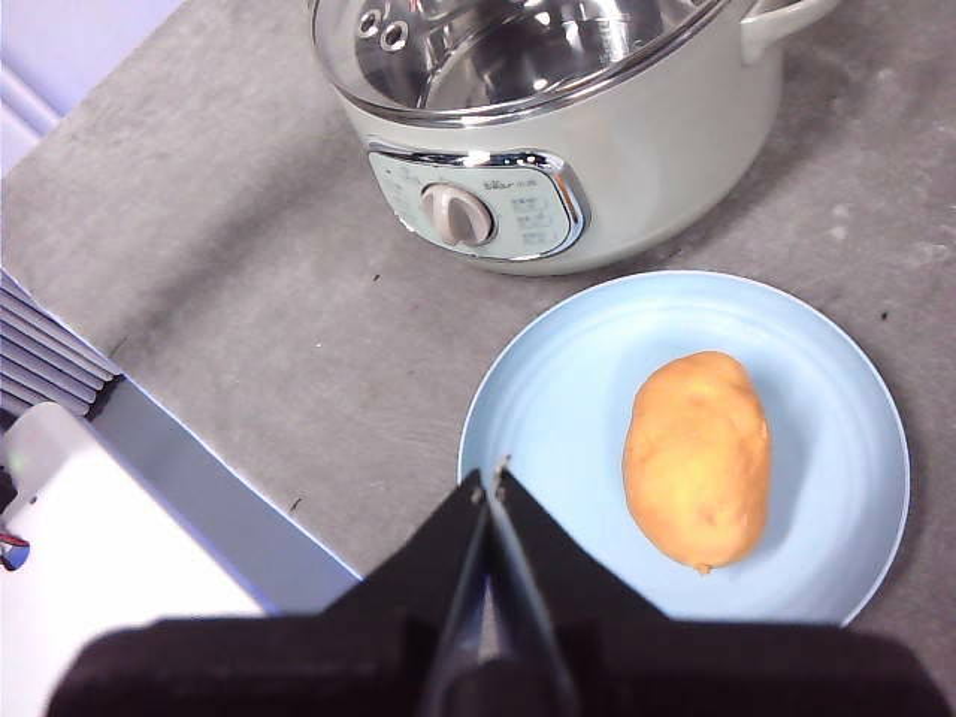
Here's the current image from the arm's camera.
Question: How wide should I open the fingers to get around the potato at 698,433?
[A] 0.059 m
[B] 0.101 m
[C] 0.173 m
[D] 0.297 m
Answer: [A] 0.059 m

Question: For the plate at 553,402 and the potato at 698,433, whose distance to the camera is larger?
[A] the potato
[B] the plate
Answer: [B] the plate

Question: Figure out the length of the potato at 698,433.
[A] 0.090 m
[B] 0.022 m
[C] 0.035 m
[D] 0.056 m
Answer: [A] 0.090 m

